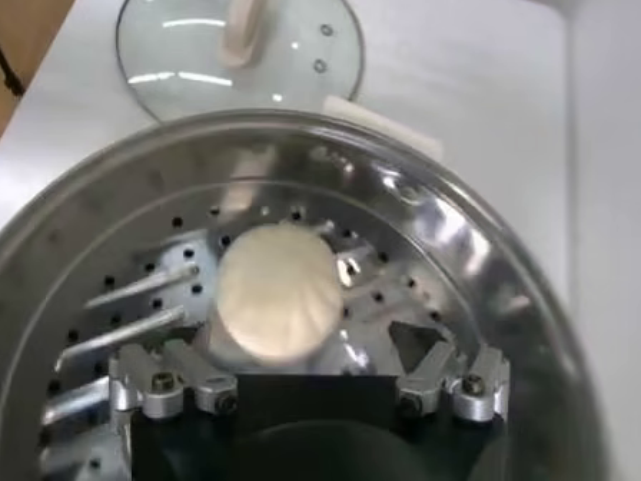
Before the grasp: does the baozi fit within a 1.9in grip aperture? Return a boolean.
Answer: False
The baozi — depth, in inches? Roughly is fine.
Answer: 10in
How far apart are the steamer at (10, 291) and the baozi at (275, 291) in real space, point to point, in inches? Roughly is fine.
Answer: 5in
